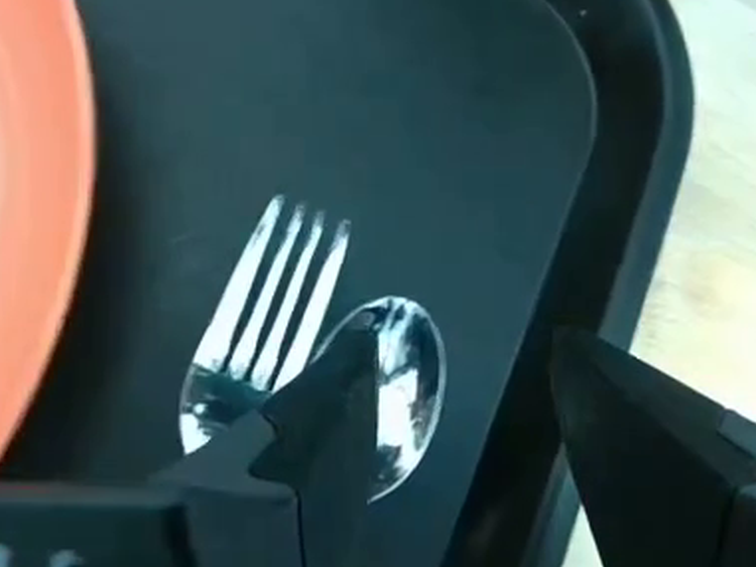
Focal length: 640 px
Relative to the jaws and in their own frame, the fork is 0.052 metres to the left, 0.031 metres down and 0.044 metres forward.
